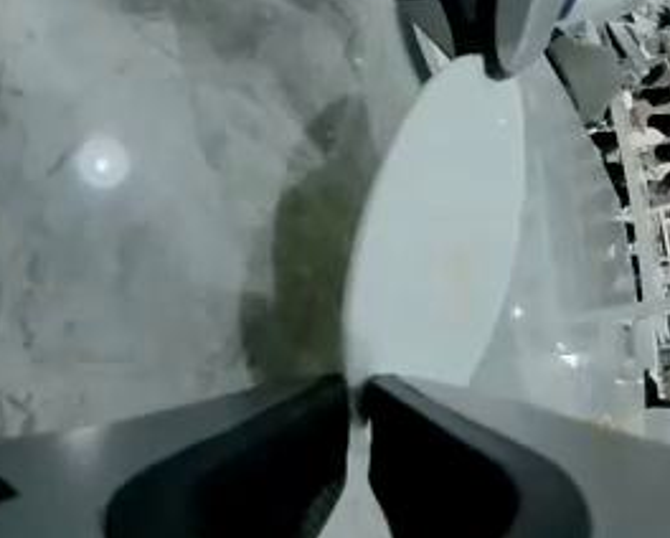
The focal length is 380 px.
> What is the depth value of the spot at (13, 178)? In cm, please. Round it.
The spot at (13, 178) sits about 7 centimeters away.
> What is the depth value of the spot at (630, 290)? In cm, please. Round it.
The spot at (630, 290) sits about 74 centimeters away.
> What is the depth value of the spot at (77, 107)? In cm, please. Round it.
The spot at (77, 107) sits about 8 centimeters away.
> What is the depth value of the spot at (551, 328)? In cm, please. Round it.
The spot at (551, 328) sits about 31 centimeters away.
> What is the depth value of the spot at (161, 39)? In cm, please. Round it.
The spot at (161, 39) sits about 10 centimeters away.
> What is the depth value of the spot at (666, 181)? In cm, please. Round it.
The spot at (666, 181) sits about 168 centimeters away.
